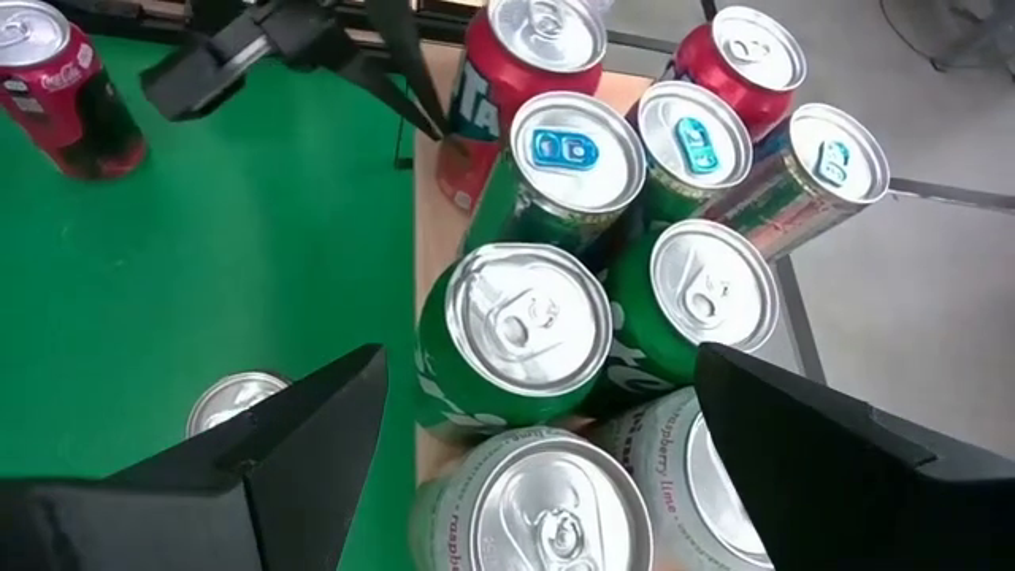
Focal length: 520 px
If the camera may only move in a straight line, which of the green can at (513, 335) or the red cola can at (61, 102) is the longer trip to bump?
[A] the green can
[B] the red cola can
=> [B] the red cola can
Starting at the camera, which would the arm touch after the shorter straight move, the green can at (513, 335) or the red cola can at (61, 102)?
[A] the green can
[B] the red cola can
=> [A] the green can
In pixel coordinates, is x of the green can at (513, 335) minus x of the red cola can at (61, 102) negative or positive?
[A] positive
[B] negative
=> [A] positive
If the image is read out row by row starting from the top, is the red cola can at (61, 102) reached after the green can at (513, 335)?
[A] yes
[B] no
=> [B] no
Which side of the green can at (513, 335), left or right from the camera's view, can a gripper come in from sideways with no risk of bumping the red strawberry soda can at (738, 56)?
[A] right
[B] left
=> [B] left
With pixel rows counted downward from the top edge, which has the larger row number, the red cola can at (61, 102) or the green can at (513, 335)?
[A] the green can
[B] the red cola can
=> [A] the green can
